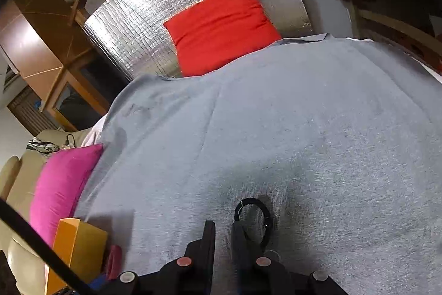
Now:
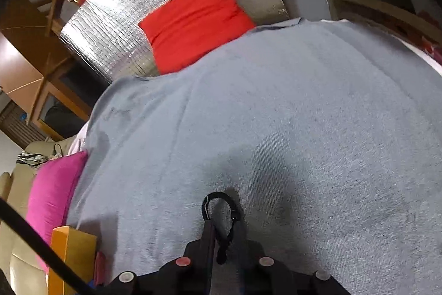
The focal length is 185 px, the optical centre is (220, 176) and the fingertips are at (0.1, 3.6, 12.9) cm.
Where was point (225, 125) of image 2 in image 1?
[256, 133]
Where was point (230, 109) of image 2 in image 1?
[260, 117]
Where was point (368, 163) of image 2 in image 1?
[392, 180]
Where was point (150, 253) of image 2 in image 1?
[170, 255]
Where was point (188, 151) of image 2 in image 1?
[216, 155]
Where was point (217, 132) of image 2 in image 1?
[247, 139]
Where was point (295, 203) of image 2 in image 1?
[327, 214]
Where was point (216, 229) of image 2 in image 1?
[247, 234]
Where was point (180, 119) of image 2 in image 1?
[207, 123]
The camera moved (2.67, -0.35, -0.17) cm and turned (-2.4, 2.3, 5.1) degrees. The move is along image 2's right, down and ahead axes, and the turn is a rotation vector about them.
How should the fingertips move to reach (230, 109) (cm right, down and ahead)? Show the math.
Same point in image 1: (260, 117)
Lens distortion: too large to triangulate
Estimated depth ≈ 25.3 cm
Right of the camera ≈ 1.5 cm
Down from the camera ≈ -9.6 cm
From the fingertips = (right, down, depth) - fingertips = (1.5, -9.6, 25.3) - (0.1, 3.6, 12.9) = (1.4, -13.2, 12.4) cm
Is that point where the fingertips would close? no
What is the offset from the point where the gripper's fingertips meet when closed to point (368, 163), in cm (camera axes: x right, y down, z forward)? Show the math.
Same point in image 1: (392, 180)
Lens distortion: too large to triangulate
Estimated depth ≈ 12.6 cm
Right of the camera ≈ 13.2 cm
Down from the camera ≈ -1.2 cm
From the fingertips = (right, down, depth) - fingertips = (13.2, -1.2, 12.6) - (0.1, 3.6, 12.9) = (13.1, -4.8, -0.3) cm
Is that point where the fingertips would close? no
